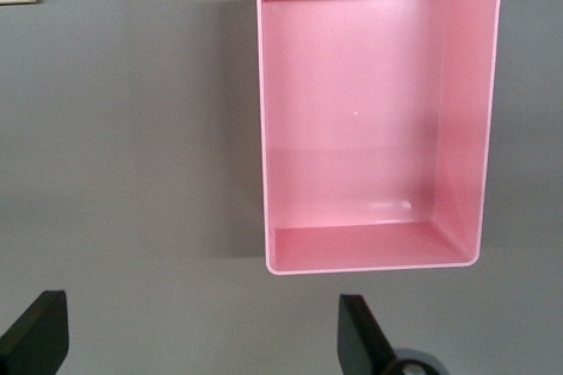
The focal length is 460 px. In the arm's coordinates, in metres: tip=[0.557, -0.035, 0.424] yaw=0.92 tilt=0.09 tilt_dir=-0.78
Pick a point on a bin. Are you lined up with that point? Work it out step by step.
Bin: pixel (479, 110)
Where the gripper would land: (230, 114)
Offset right in the picture ≈ 0.272 m
Offset up in the picture ≈ 0.014 m
Picture right, in the arm's axes = (cos(yaw), sin(yaw)) = (cos(0.92), sin(0.92)) = (0.606, 0.796)
Picture up, in the arm's axes = (-sin(yaw), cos(yaw)) = (-0.796, 0.606)
Move = offset right × picture right + offset up × picture up = 0.272 × (0.606, 0.796) + 0.014 × (-0.796, 0.606) = (0.154, 0.225) m
Target = tip + move = (0.557, -0.035) + (0.154, 0.225) = (0.711, 0.190) m
Length of the move = √(0.154² + 0.225²) = 0.273 m
Lined up (within 0.02 m)? 0.273 ≥ 0.02, so no
